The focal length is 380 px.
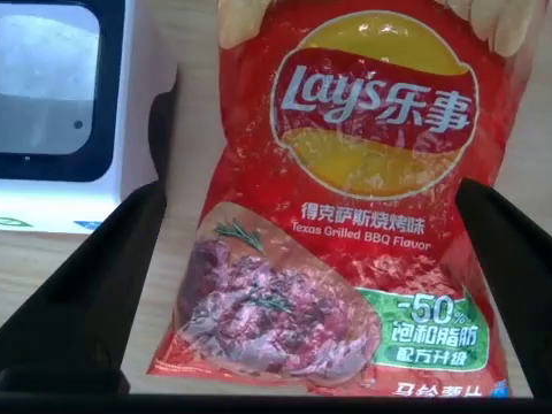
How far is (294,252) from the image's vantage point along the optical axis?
146 mm

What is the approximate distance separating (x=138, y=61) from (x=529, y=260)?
0.17 metres

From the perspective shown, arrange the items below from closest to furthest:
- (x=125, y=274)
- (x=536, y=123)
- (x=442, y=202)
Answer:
1. (x=125, y=274)
2. (x=442, y=202)
3. (x=536, y=123)

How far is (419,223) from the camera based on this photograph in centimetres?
14.4

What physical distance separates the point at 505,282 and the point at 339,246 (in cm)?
6.0

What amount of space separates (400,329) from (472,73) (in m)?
0.11

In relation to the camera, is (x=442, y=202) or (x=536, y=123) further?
(x=536, y=123)

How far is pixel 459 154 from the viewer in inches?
5.72

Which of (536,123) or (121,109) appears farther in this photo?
(536,123)

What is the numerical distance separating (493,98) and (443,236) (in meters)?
0.06

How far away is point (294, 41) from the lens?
15.2cm

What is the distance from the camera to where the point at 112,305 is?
3.38 inches

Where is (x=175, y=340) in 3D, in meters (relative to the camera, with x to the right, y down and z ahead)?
(-0.041, 0.055, 0.156)

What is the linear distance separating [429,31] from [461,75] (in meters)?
0.02

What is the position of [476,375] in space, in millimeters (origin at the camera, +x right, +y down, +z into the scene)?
(79, 67, 147)

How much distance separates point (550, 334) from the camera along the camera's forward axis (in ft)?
0.26

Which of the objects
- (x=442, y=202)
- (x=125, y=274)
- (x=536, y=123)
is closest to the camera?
(x=125, y=274)

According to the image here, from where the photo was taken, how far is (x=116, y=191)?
16.3 cm

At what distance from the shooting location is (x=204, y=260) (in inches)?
6.08

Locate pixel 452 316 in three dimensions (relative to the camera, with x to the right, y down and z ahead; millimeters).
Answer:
(68, 43, 144)

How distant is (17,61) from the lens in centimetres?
17.5

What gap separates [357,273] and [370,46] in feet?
0.29

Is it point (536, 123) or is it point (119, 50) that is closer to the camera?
point (119, 50)
